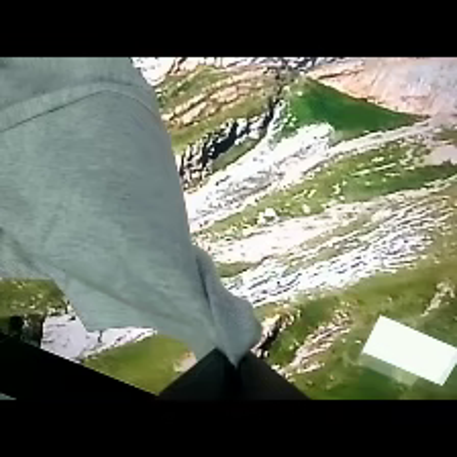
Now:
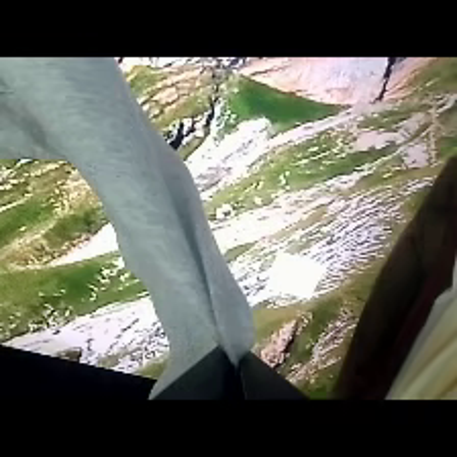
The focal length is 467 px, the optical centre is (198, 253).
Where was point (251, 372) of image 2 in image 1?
on the gripper
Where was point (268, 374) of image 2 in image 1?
on the gripper
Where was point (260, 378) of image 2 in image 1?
on the gripper
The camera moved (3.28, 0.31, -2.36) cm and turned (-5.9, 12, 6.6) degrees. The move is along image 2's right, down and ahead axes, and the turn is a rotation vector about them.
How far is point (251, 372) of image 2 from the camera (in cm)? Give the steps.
Same point in image 1: it moves with the camera, so can't triangulate
Estimated depth ≈ 13.7 cm
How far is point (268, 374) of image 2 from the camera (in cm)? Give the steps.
Same point in image 1: it moves with the camera, so can't triangulate
Estimated depth ≈ 13.4 cm
